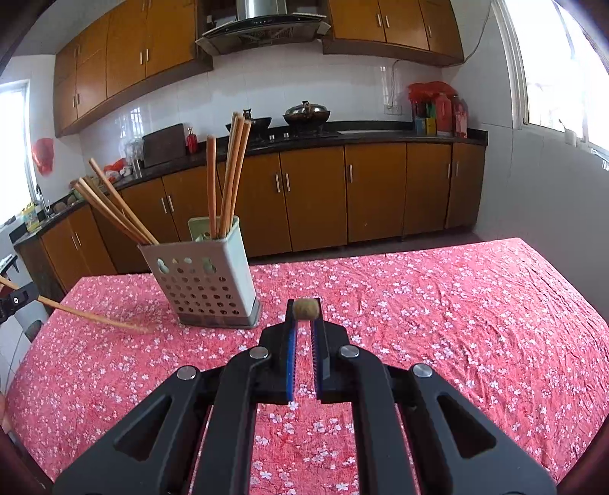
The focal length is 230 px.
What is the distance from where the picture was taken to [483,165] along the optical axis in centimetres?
134.7

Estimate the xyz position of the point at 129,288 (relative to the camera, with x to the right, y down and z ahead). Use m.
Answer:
(-0.378, 0.089, 0.400)

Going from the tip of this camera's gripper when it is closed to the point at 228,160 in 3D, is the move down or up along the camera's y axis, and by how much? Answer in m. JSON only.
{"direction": "up", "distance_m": 0.109}

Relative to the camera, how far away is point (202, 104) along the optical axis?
151.1 centimetres

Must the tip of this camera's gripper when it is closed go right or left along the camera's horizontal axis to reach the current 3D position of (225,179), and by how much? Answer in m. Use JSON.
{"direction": "left", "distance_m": 0.070}

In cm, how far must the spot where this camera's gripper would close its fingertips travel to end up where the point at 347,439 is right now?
15.5

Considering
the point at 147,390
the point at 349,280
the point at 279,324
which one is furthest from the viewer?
the point at 349,280

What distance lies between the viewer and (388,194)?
1439 millimetres

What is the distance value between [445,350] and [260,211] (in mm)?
1326

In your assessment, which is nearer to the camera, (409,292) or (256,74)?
(409,292)

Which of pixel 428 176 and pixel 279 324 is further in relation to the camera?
pixel 428 176

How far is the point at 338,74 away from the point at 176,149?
145.0cm

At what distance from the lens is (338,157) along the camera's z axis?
130.4 centimetres

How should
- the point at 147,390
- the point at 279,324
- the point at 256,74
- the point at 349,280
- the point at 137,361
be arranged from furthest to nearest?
the point at 256,74
the point at 349,280
the point at 137,361
the point at 147,390
the point at 279,324

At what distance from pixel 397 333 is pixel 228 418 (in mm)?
276

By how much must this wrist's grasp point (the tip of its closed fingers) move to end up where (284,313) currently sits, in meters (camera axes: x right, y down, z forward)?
(-0.030, 0.059, 0.200)

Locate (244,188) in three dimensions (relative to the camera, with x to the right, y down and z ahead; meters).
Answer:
(-0.356, -0.354, 1.346)

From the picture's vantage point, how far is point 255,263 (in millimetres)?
1600

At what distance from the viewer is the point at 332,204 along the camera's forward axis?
1.450 meters

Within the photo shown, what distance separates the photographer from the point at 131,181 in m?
1.216

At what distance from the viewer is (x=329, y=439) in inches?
6.61

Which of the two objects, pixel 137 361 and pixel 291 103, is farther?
pixel 291 103

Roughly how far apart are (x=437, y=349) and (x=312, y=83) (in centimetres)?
191.4

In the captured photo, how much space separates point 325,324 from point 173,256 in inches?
8.80

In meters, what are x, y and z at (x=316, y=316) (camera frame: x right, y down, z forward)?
(0.006, 0.031, 0.103)

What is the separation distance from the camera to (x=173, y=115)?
151.7cm

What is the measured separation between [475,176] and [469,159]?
5.83 inches
